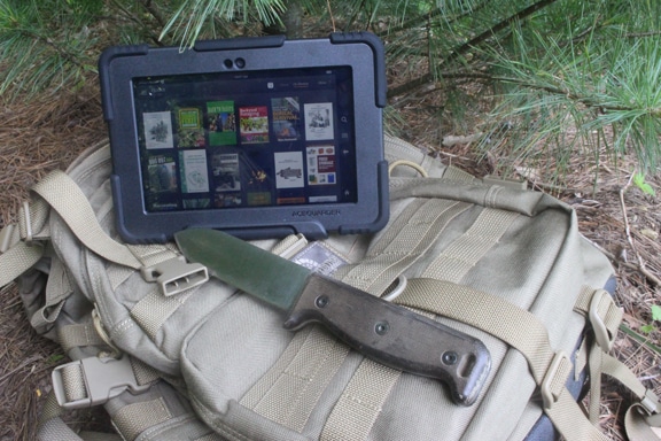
### For a two-finger grasp, how wide is the knife @ [344, 311]? [cm]
3.3cm

### Grasp planning: width of the black protective case @ [248, 60]? [cm]
20.3cm

### how wide the tablet @ [248, 136] is? [cm]
20.5cm

### Can u tell how long the knife @ [344, 311] is
[cm]
22.4cm

### Would a ruler show the plastic side-release buckle @ [93, 381] as wider than 2cm? (yes/no)
yes

